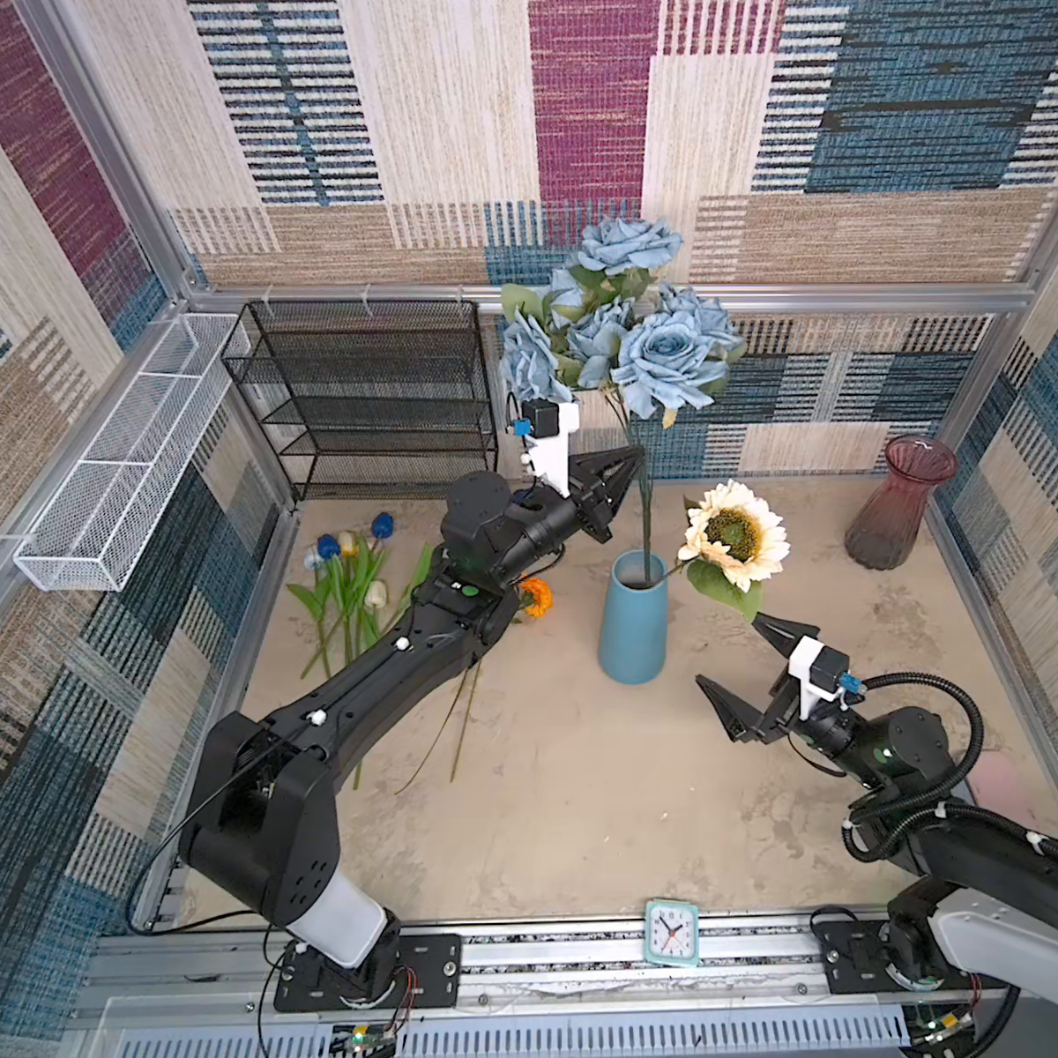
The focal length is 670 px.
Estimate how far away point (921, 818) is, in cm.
61.6
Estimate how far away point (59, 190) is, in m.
0.741
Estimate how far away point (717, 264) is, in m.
0.965
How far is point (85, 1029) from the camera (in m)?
0.718
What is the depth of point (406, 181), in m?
0.851
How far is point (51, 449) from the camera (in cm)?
72.3
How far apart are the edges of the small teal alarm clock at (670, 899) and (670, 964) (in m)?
0.064
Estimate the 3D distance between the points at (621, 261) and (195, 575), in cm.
77.6
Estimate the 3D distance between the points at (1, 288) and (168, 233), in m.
0.280
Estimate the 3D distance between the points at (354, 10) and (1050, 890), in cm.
104.2
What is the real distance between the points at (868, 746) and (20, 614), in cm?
85.1
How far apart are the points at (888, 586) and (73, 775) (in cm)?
114.0
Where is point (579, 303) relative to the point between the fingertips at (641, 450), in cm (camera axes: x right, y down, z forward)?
-6.5, -12.6, -8.3
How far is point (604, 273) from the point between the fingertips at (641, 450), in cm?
18.4
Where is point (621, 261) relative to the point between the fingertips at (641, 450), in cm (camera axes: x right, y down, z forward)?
-2.8, -14.8, -12.3
